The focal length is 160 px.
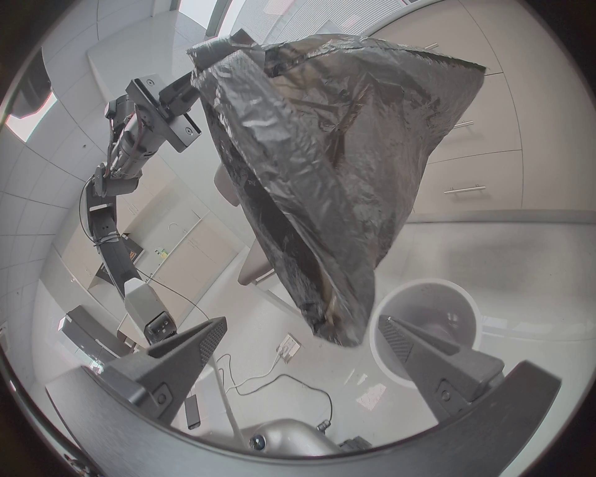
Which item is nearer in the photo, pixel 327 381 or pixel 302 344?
pixel 327 381

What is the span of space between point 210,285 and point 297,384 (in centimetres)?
222.0

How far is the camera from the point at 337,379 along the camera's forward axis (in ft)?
1.48

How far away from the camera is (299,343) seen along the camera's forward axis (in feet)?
2.22

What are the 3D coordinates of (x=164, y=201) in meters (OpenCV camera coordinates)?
(-1.957, -0.531, 1.899)

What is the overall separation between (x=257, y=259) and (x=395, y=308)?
0.41m

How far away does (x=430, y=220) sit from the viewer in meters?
0.64

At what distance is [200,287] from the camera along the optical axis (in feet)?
7.16

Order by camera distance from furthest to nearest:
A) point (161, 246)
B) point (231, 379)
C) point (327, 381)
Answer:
point (161, 246) > point (231, 379) > point (327, 381)

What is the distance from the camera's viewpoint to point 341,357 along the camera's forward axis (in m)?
0.51

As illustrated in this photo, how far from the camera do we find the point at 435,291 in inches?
11.40

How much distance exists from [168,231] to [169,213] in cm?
26.0

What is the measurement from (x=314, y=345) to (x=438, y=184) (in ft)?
2.67

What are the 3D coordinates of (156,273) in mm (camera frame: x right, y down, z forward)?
(-2089, 525, 1869)

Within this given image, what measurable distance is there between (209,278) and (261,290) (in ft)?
7.15

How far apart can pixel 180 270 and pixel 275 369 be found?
216.9 cm

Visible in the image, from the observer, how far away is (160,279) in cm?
189.6

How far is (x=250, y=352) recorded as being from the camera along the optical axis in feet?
2.67

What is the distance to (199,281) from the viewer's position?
2.18 meters

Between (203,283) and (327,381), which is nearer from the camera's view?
(327,381)

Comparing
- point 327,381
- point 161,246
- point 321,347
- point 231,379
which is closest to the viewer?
point 327,381

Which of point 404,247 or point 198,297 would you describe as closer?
point 404,247

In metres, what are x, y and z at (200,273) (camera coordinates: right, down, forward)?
(-1.488, 0.540, 2.185)
